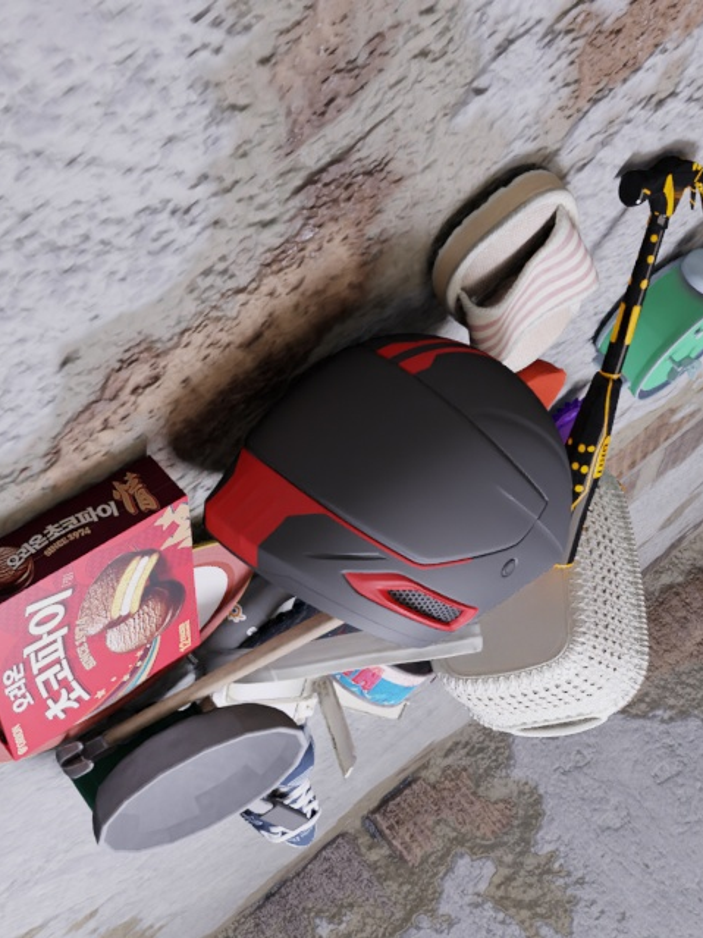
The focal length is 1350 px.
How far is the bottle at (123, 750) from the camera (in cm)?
112.2
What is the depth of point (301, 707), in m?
1.133
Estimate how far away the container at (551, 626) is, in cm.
115.2
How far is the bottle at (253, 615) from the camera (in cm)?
103.4
